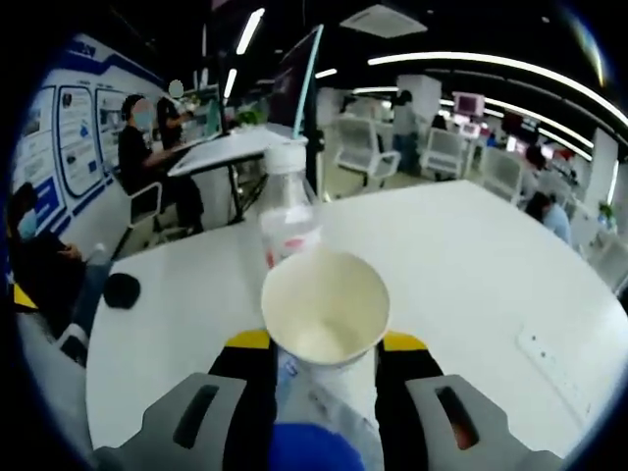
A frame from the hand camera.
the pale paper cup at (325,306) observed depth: 136 millimeters
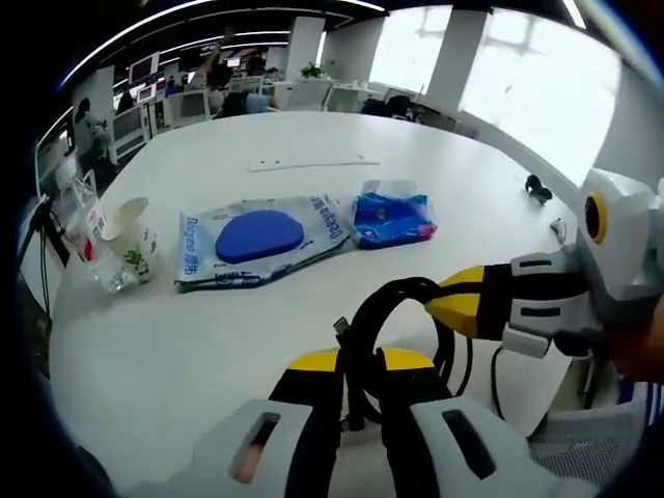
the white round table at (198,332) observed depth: 166 millimeters
